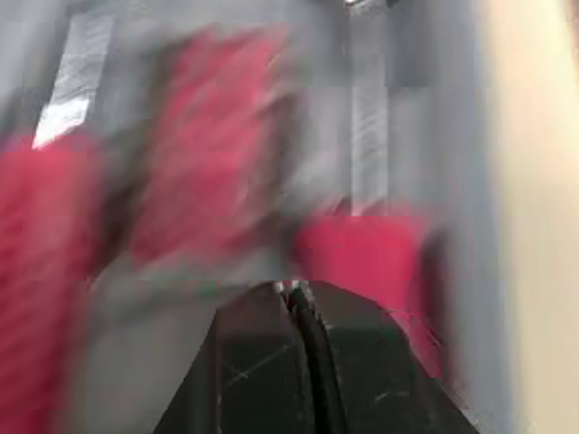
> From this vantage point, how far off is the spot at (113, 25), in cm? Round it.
~15cm
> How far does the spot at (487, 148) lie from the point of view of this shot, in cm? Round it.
~14cm
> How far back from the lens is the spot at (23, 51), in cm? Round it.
~14cm
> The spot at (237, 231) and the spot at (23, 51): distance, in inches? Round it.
~2in
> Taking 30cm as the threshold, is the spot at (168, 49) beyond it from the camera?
no
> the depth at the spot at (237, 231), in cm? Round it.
~12cm
